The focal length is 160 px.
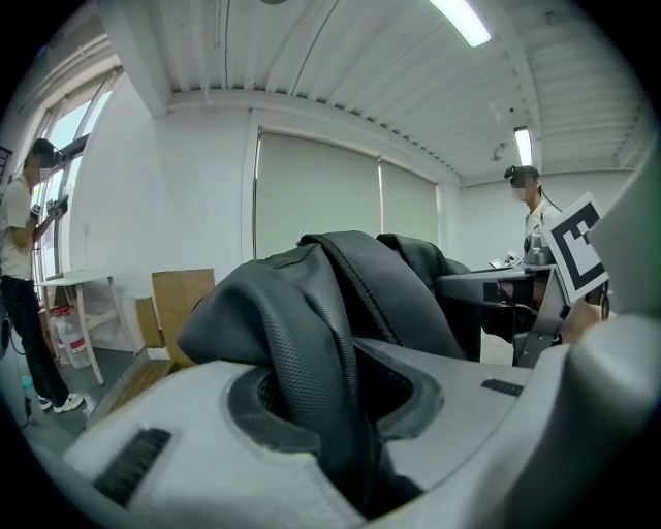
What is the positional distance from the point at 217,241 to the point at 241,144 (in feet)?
3.322

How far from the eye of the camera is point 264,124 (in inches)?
52.31

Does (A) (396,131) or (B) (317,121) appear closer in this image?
(B) (317,121)

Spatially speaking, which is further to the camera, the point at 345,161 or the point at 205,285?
the point at 345,161

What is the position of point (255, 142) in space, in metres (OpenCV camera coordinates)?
(-0.774, -1.251, 1.270)

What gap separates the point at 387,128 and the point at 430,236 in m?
2.094

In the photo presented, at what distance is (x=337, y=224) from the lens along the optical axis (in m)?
1.938

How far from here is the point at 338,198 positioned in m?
1.903

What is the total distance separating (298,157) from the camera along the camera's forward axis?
1636mm

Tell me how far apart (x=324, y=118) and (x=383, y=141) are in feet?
3.023

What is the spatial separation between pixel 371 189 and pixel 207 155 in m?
2.053

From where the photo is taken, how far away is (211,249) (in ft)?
4.004

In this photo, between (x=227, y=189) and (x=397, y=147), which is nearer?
(x=227, y=189)

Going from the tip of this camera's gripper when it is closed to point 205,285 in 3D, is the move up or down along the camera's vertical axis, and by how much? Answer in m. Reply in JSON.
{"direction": "down", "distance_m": 0.155}

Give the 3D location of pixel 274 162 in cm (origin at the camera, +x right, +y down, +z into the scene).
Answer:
(-64.4, -114.8, 153.4)

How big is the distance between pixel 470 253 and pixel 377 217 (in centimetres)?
267.1

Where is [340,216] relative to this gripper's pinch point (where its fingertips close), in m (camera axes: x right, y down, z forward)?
(0.115, -0.655, 1.833)

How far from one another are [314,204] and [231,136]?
1176 mm

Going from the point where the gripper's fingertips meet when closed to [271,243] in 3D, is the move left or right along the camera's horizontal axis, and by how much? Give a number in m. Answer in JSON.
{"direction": "left", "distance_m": 0.662}

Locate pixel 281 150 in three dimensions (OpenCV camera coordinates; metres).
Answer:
(-0.577, -1.326, 1.543)

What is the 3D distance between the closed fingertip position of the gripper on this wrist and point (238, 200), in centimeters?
160.1

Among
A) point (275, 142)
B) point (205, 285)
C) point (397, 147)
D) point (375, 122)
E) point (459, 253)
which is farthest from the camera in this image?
point (459, 253)

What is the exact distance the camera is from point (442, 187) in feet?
8.802

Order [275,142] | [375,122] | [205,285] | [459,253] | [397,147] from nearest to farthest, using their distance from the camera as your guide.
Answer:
[205,285] < [275,142] < [375,122] < [397,147] < [459,253]

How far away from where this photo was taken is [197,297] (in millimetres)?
1168

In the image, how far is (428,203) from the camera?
2.679 meters

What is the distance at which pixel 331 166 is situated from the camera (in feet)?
5.942
